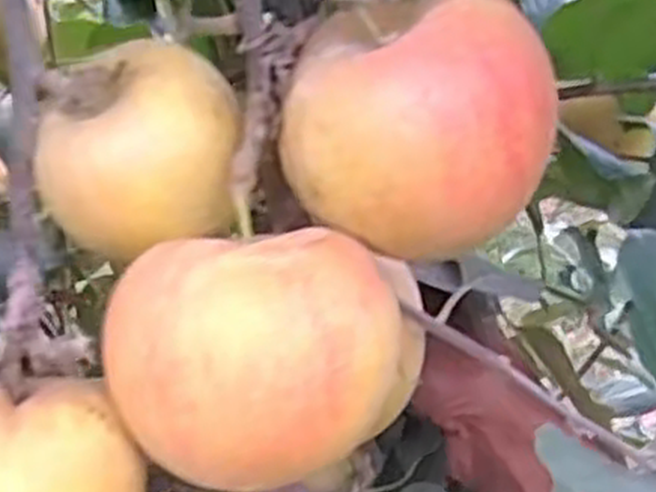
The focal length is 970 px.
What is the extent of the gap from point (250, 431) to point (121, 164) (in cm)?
7.3

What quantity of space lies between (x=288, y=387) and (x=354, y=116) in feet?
0.208

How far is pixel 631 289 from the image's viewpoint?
1.015ft

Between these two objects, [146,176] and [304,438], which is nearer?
[304,438]

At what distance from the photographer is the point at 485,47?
0.224 m

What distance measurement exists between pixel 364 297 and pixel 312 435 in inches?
1.32

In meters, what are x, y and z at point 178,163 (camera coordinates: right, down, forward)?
(-0.037, -0.021, 0.243)

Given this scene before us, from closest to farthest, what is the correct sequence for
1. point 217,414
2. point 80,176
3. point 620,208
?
point 217,414 → point 80,176 → point 620,208

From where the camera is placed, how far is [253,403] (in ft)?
0.695

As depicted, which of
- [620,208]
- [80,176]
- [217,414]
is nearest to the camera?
[217,414]

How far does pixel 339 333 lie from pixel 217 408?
3.1 centimetres

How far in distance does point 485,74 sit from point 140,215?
0.091 metres

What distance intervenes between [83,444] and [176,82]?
0.091 meters

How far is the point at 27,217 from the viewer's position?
0.259 meters

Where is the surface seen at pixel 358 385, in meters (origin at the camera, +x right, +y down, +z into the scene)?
(0.007, 0.032, 0.223)

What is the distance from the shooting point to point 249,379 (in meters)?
0.210

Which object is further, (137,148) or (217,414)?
(137,148)

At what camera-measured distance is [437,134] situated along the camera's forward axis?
220mm

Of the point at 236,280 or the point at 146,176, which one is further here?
the point at 146,176

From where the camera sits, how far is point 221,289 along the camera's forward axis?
213 mm

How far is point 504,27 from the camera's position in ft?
0.759

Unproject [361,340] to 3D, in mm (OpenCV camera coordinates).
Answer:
(8, 22, 222)

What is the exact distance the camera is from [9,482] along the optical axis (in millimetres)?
213
